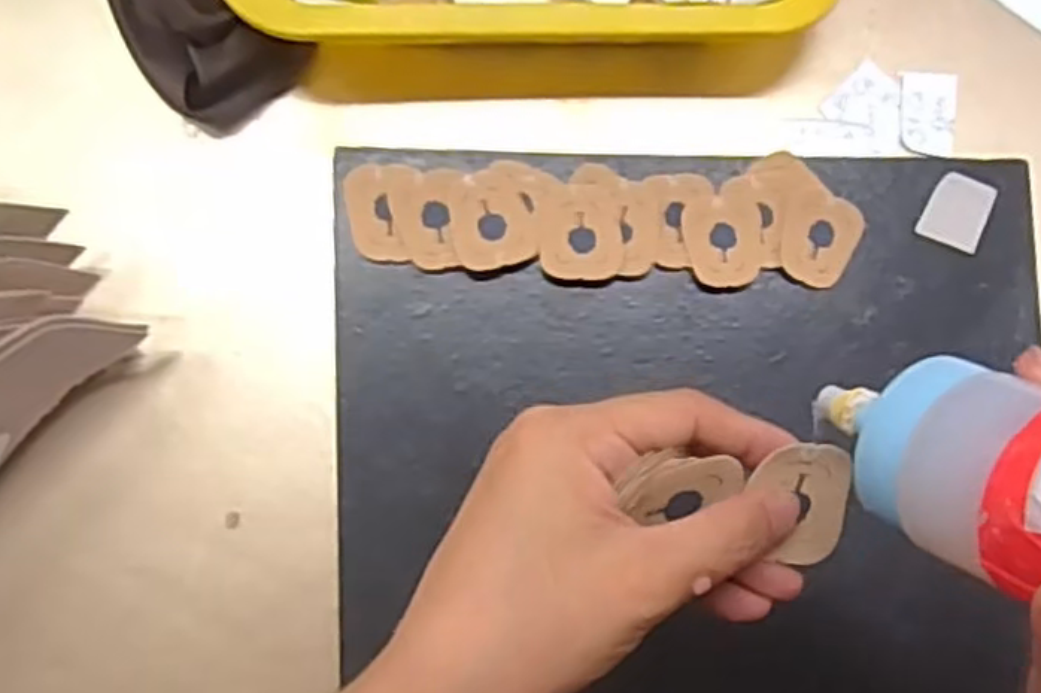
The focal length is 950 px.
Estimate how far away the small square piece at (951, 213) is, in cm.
41.6
